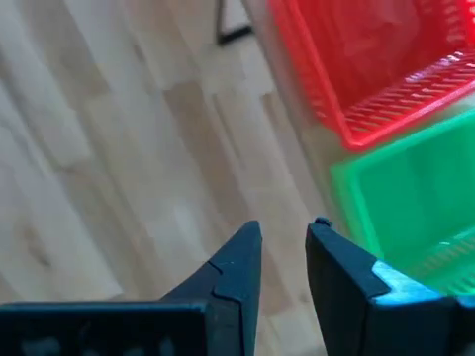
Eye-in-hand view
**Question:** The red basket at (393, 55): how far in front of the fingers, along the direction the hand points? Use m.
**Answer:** The red basket at (393, 55) is 0.138 m ahead.

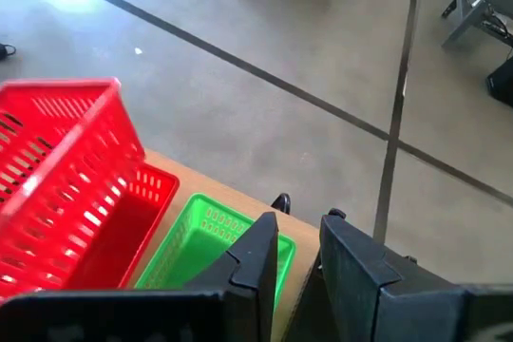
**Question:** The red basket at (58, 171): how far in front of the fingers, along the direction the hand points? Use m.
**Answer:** The red basket at (58, 171) is 0.112 m ahead.

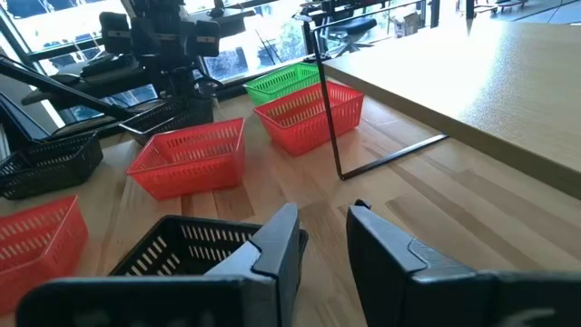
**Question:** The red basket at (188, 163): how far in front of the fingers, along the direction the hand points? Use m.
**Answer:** The red basket at (188, 163) is 0.266 m ahead.

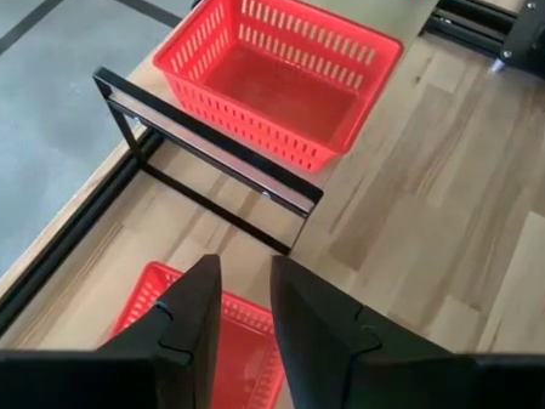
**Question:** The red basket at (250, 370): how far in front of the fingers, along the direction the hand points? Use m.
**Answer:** The red basket at (250, 370) is 0.207 m ahead.

